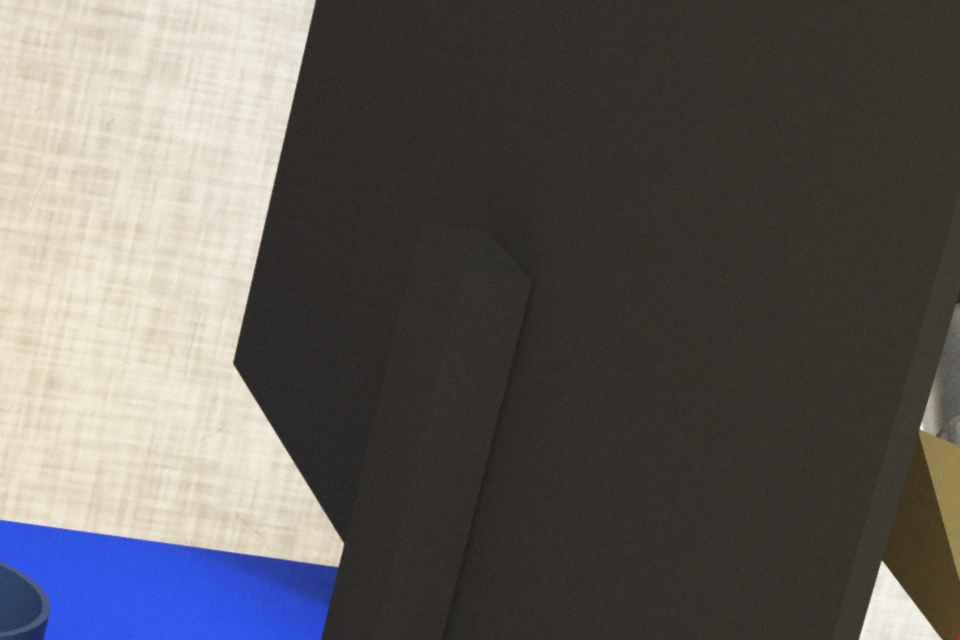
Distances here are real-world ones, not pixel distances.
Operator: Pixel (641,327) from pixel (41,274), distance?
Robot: ~0.84 m
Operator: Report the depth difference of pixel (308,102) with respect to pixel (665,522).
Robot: by 0.42 m
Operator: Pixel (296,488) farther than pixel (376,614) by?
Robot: Roughly 0.74 m farther from the camera.
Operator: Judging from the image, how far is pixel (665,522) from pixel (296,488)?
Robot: It comes to 0.92 m.
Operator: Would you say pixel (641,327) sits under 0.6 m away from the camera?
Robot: no
